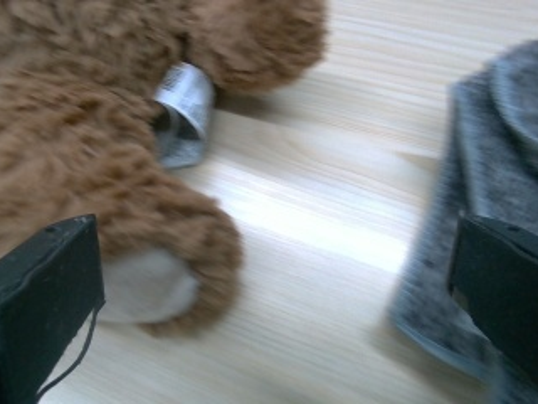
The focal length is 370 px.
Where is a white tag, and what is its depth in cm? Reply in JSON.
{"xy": [184, 110], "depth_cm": 17.7}
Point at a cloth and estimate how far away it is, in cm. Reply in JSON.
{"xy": [525, 142], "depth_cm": 13.9}
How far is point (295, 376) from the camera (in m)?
0.144
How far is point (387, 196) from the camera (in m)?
0.186
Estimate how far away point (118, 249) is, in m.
0.116
